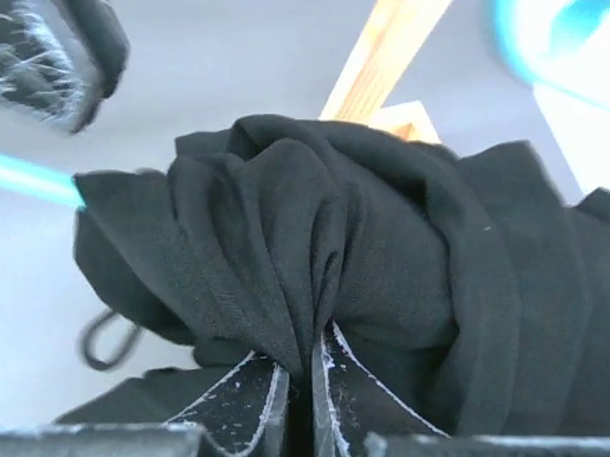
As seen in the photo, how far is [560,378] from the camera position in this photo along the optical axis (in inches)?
6.30

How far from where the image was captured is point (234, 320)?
0.385ft

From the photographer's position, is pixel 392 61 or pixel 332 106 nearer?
pixel 392 61

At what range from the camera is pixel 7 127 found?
0.519m

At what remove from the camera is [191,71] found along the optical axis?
59.1 centimetres

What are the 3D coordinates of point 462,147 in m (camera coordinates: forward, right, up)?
(0.642, 0.185, 0.095)

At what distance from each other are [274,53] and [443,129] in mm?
216

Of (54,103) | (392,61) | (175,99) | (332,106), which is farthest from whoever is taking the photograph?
(175,99)

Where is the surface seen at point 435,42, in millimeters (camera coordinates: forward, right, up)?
(694, 166, 236)

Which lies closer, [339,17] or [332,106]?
[332,106]

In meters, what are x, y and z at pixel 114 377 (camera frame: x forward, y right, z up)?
(0.459, -0.161, -0.126)

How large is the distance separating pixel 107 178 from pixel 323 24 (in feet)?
1.906

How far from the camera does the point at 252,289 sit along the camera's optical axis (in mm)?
123

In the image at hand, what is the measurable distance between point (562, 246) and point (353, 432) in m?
0.130

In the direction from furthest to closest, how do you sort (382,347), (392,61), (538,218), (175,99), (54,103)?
(175,99) → (392,61) → (538,218) → (382,347) → (54,103)

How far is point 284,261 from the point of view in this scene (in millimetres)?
126

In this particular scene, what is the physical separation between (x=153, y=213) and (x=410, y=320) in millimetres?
73

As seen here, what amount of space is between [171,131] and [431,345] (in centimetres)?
45.9

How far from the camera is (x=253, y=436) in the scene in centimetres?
6.9

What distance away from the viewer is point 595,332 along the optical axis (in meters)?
0.173

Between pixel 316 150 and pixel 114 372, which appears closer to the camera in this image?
pixel 316 150

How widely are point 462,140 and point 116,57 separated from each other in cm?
58.9

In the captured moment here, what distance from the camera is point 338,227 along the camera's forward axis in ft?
0.442
